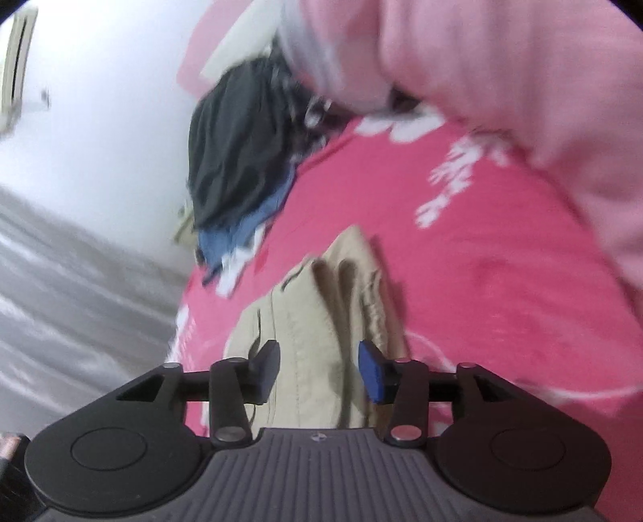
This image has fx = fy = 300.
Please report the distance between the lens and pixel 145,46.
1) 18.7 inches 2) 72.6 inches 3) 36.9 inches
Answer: 3
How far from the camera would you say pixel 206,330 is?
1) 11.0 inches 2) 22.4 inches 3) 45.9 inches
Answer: 2
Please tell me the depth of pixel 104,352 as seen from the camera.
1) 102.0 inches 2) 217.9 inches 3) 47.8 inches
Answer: 3
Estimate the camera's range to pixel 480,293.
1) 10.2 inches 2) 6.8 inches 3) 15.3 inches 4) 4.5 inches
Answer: 2
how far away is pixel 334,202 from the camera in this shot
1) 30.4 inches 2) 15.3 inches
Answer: 2
